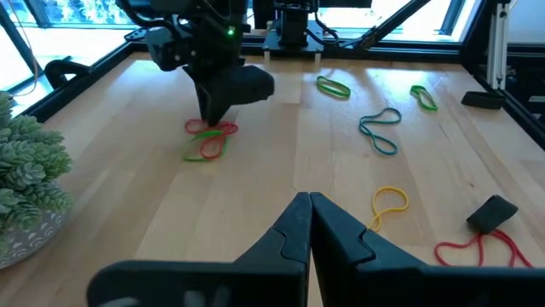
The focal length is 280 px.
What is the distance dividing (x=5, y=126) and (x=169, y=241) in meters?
0.158

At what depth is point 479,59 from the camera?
539 mm

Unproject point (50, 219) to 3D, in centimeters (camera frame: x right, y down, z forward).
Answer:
(-20.1, 5.7, 24.5)

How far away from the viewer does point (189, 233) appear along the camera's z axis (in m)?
0.269

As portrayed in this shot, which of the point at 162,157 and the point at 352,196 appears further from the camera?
the point at 162,157

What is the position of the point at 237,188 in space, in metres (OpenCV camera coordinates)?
(-0.043, 0.036, 0.313)

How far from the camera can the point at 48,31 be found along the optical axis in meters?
3.182

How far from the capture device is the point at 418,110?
0.433m

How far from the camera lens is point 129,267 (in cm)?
3.5

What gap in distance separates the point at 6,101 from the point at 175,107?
235mm

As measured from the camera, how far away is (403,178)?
323 mm

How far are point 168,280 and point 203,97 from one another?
37.6 cm

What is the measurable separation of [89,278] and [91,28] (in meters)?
3.856

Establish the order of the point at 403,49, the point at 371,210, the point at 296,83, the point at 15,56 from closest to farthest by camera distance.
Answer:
the point at 371,210 < the point at 296,83 < the point at 403,49 < the point at 15,56

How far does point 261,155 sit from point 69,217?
0.713 feet

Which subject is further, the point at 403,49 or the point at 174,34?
the point at 403,49

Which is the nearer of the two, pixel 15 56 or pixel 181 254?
pixel 181 254

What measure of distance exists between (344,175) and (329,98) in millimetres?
180

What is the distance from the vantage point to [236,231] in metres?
0.271

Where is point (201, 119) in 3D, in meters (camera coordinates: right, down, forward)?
(-0.110, -0.055, 0.414)

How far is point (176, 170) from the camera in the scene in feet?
1.095

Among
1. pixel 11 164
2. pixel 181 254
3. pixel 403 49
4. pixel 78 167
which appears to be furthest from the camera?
pixel 403 49

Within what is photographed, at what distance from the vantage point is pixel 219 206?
293 mm
